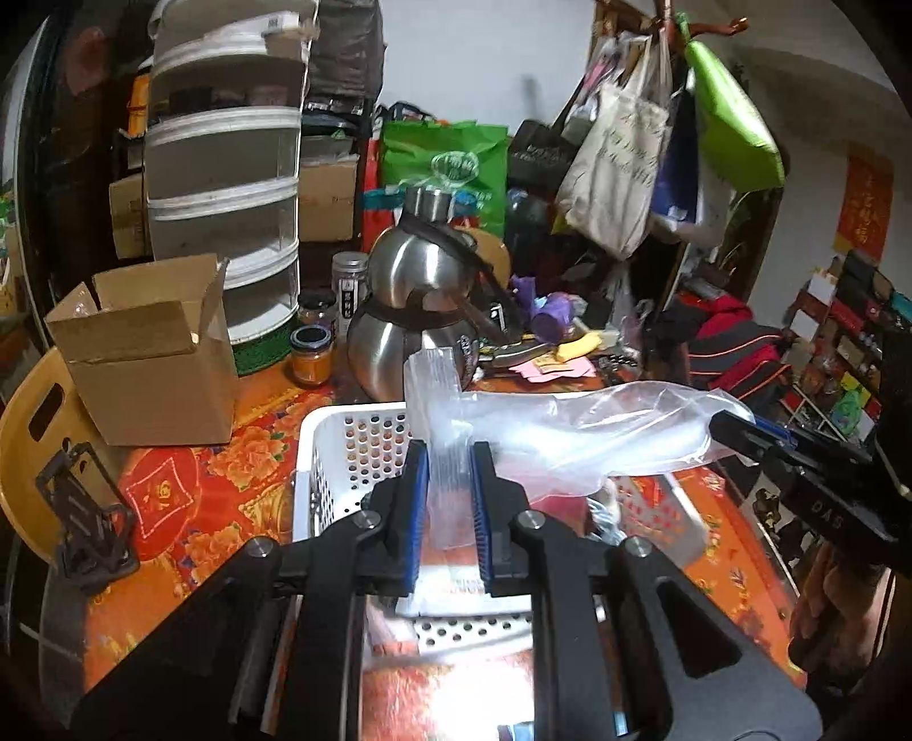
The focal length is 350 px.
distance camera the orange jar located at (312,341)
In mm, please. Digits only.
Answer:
447
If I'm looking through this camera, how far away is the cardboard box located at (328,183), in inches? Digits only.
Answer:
29.2
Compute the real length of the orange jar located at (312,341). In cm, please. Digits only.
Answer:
8.6
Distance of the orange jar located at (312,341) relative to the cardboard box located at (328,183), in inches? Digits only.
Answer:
20.2
